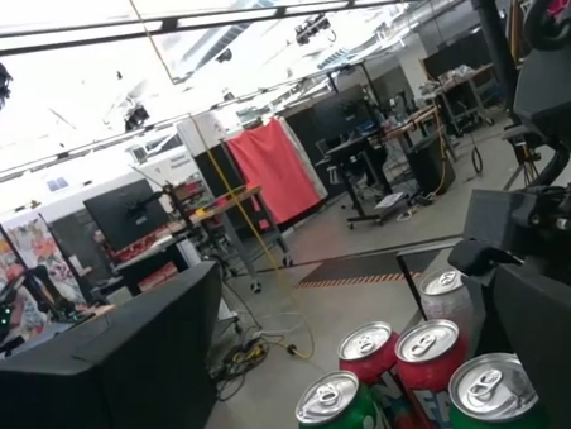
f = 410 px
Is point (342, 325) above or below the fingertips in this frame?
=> below
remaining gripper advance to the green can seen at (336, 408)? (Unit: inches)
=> approximately 5 inches
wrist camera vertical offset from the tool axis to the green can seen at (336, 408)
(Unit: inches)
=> down 7 inches
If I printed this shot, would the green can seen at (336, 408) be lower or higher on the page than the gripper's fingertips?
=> lower
